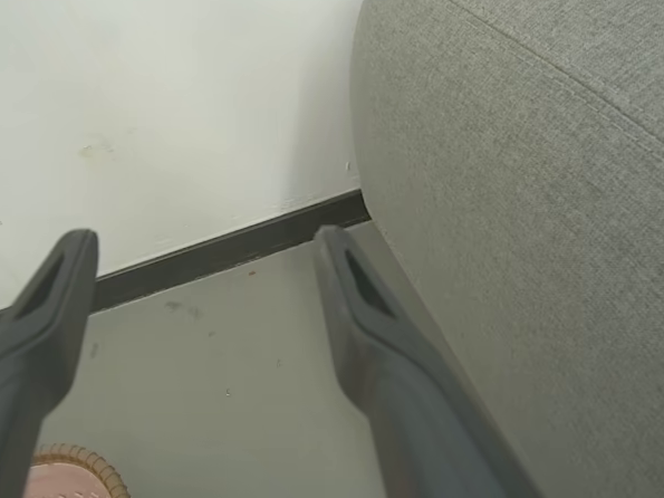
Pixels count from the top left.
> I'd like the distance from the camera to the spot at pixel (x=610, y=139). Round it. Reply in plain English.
That's 22 cm.
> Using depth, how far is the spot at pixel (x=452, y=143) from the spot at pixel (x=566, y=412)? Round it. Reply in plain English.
My estimate is 14 cm.
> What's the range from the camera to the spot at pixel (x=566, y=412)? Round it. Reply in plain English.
The depth is 26 cm.
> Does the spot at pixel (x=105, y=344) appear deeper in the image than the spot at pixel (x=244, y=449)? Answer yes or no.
yes
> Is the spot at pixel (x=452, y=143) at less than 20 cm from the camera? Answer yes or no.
no
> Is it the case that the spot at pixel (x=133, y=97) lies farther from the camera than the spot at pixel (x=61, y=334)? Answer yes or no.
yes
